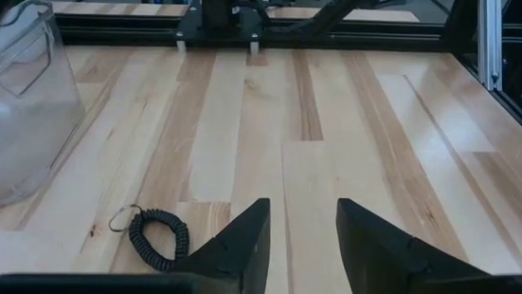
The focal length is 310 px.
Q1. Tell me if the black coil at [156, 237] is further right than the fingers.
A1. No

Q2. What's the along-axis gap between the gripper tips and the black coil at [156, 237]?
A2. 99 mm

